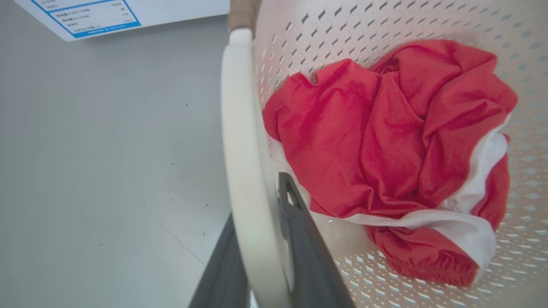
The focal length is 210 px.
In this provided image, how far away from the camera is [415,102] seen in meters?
0.182

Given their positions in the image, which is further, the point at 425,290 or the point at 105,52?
the point at 105,52

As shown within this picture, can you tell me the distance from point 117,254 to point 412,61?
350mm

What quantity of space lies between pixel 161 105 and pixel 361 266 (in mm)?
258

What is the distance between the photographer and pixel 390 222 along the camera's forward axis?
0.174 m

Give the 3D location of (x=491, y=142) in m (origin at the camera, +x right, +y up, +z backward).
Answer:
(0.159, 0.004, -0.146)

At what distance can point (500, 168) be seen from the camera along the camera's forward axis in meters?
0.150

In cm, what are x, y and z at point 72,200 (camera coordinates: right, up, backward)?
(-21.4, -5.7, -21.0)

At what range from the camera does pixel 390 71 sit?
20.5 cm

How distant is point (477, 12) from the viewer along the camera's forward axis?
0.164 metres

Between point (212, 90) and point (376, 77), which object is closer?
point (376, 77)

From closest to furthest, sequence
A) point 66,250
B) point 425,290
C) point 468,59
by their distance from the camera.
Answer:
point 425,290 < point 468,59 < point 66,250

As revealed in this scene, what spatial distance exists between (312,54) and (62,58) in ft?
0.910

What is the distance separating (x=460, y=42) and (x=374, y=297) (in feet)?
0.789

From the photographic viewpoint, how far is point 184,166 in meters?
0.223

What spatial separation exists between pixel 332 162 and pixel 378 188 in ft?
0.156

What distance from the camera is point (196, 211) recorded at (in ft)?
0.721

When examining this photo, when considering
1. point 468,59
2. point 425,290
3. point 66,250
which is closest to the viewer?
point 425,290

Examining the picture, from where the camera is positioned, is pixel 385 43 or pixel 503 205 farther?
pixel 385 43

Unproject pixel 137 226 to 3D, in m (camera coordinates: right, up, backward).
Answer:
(-0.144, -0.084, -0.213)

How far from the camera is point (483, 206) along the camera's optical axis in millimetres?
158

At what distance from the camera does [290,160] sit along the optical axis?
218 mm

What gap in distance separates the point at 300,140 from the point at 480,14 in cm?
19.1
